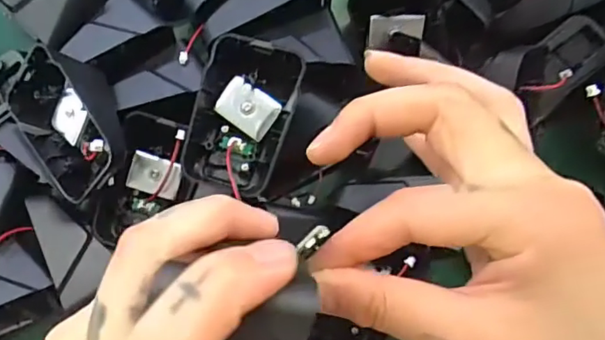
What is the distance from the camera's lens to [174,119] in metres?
0.270

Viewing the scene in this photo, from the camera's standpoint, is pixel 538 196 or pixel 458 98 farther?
pixel 458 98

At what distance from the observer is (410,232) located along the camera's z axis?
0.183 m

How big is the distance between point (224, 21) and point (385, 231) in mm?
153

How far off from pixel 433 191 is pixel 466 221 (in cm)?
1.4

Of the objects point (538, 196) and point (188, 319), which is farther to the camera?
point (538, 196)

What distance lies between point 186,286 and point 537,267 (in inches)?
4.07

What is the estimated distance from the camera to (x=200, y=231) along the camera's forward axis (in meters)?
0.151

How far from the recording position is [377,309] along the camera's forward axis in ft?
0.594

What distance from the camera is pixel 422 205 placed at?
0.603ft

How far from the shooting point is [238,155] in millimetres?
263

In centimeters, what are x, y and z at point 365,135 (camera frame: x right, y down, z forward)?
(2.0, -1.1, 19.9)

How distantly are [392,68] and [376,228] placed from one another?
69 mm

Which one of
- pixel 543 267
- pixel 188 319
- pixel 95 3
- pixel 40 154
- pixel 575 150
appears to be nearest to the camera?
pixel 188 319

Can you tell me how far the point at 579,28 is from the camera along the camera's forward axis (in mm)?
311

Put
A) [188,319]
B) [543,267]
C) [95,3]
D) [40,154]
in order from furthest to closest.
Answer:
[95,3] → [40,154] → [543,267] → [188,319]

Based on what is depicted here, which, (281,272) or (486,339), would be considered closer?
(281,272)

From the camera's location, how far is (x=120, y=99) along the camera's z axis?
10.59 inches

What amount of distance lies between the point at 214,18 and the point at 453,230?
17.0 centimetres

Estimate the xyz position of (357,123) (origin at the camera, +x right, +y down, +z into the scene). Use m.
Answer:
(0.017, -0.016, 0.198)

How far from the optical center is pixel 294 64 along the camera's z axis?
0.254 m

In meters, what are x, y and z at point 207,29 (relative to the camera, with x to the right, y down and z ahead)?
(-0.051, -0.072, 0.283)

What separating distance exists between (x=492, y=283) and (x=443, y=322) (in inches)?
0.78
